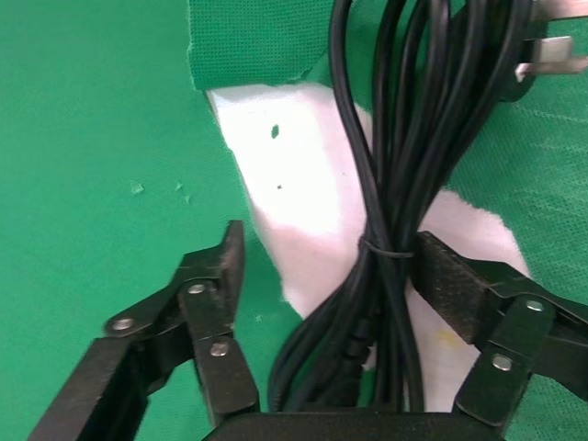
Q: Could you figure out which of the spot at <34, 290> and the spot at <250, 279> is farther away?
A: The spot at <34, 290>
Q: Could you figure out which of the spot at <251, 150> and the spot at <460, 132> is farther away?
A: The spot at <251, 150>
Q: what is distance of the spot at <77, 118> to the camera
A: 214 mm
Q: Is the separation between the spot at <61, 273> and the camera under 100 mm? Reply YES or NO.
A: NO
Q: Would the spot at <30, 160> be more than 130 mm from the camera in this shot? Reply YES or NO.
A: YES
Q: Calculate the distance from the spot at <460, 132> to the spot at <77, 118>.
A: 191 mm
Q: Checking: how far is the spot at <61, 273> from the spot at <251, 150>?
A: 134 mm
